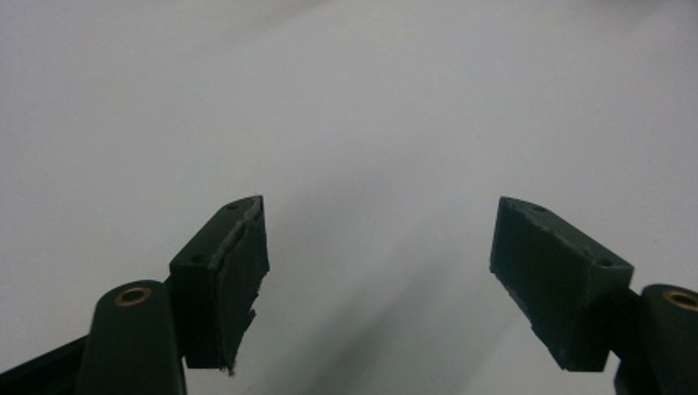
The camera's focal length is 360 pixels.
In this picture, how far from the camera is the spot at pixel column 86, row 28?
23.4cm
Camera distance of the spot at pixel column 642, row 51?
23.9cm
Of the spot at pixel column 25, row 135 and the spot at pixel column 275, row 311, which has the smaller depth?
the spot at pixel column 275, row 311
